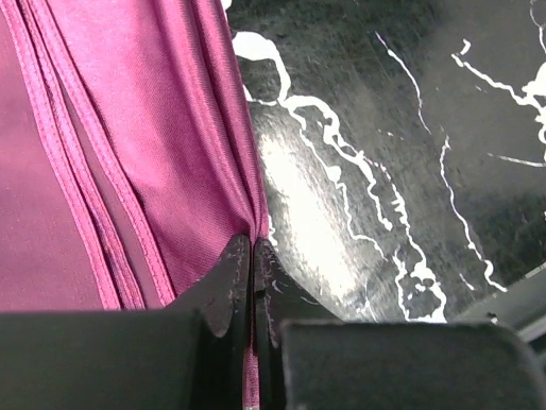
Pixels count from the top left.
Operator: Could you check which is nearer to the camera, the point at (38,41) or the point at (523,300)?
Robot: The point at (38,41).
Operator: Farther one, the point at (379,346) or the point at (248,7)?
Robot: The point at (248,7).
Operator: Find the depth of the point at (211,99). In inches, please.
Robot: About 6.3 in.
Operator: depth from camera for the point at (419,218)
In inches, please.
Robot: About 8.3 in.
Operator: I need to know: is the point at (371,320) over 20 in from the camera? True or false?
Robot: False.
